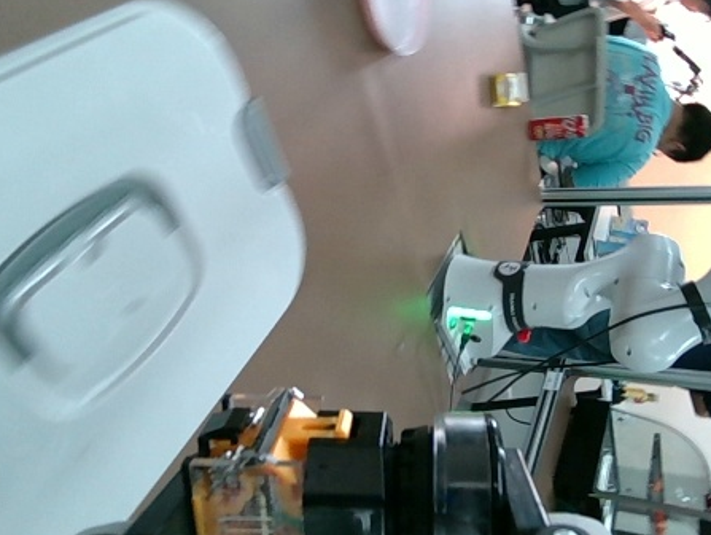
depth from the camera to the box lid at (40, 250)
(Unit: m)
roughly 0.319 metres
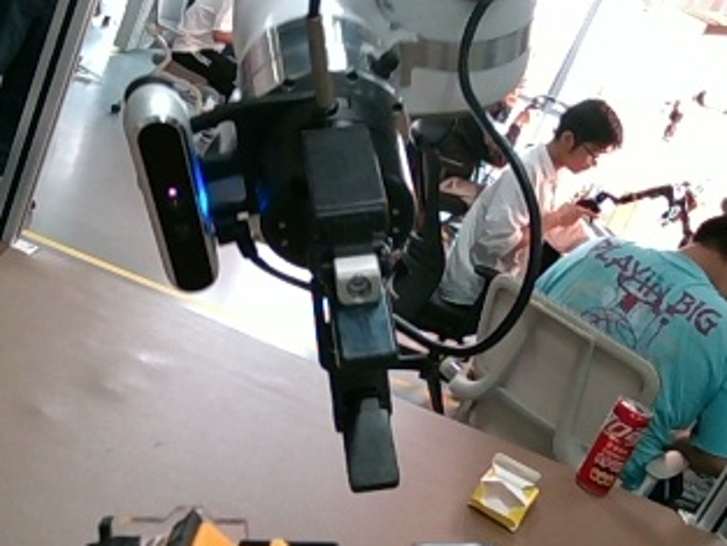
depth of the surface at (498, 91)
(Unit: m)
roughly 0.515 metres
